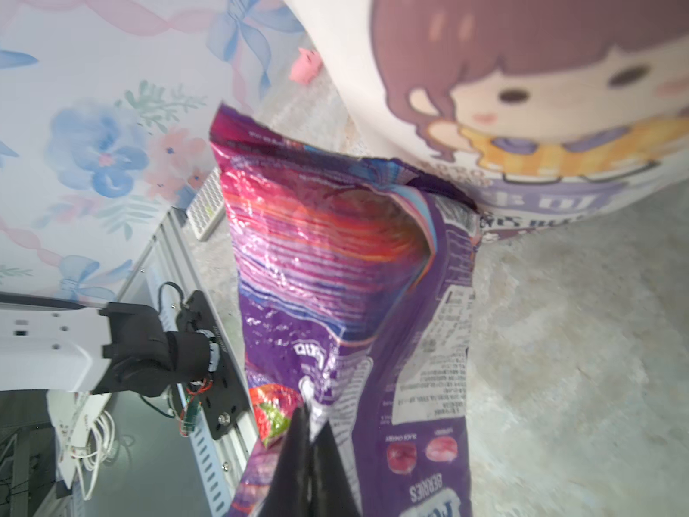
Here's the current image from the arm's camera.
Prompt: Depth reading at the spot at (353, 228) (cm)?
Response: Approx. 8.2 cm.

Prompt: Depth reading at the spot at (541, 244) (cm)?
Response: Approx. 23.7 cm.

Prompt: Depth reading at the spot at (315, 82) (cm)?
Response: Approx. 40.7 cm.

